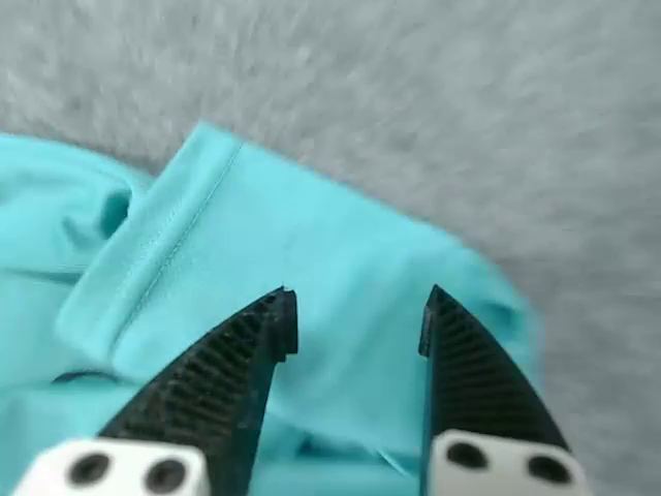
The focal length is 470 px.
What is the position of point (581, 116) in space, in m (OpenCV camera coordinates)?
(0.092, -0.044, 0.168)

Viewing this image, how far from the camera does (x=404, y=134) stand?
0.559ft

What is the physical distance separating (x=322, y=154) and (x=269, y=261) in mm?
44

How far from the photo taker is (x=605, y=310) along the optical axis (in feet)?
0.554

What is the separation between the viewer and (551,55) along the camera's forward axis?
16.8 centimetres

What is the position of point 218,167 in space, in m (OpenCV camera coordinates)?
(-0.037, -0.025, 0.164)

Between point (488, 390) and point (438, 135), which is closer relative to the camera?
point (488, 390)

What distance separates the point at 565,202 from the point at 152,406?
0.493 ft

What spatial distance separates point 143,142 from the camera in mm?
173

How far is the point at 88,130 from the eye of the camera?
0.174 metres

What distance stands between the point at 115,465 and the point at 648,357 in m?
0.176

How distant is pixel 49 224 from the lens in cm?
16.4

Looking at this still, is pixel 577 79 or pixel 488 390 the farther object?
pixel 577 79

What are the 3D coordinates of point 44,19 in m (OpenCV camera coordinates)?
(-0.105, -0.083, 0.175)

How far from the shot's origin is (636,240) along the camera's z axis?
0.553 ft

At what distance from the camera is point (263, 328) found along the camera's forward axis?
0.114 metres

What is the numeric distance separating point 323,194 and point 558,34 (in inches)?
3.98

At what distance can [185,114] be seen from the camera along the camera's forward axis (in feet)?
0.566

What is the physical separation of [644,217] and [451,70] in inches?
3.42

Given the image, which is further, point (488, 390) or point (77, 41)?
point (77, 41)

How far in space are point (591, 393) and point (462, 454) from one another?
0.118 metres
